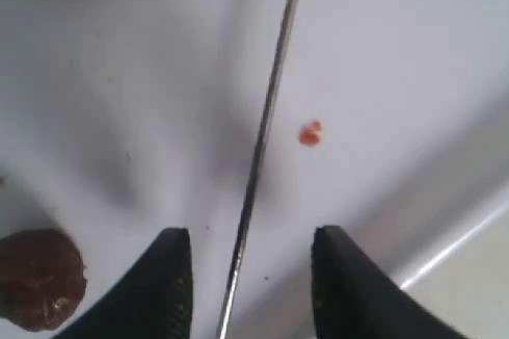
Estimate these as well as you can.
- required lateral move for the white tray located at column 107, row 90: left
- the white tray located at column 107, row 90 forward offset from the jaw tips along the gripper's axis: 22 mm
